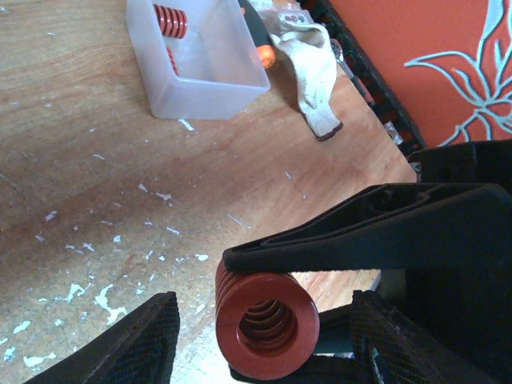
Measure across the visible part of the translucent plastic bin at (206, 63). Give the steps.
True size ≈ 12.2 cm
Edge pixels: (137, 59), (259, 59)
Size in pixels = 259 - 137 = 122 px
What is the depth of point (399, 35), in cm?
58.3
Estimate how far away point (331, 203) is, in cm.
42.0
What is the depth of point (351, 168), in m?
0.477
